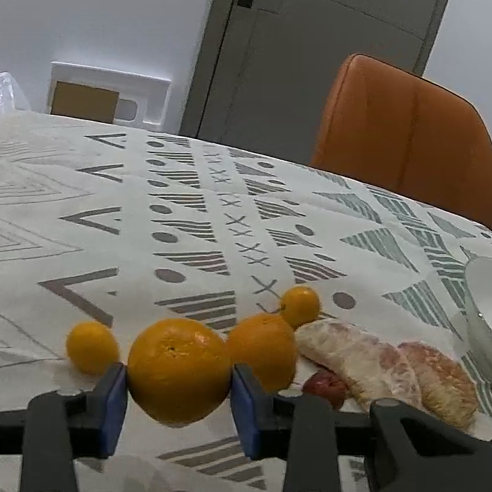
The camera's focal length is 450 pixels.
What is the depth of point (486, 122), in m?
1.16
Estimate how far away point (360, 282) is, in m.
0.32
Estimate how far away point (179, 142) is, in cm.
48.8
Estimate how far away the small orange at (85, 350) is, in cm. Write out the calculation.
True size ≈ 2.3 cm
Endpoints: (72, 362), (110, 331)
Size in pixels = sqrt((110 - 72)^2 + (362 - 331)^2) = 49 px
Distance = focal length * true size / size in pixels = 450 * 2.3 / 49 = 21.1 cm
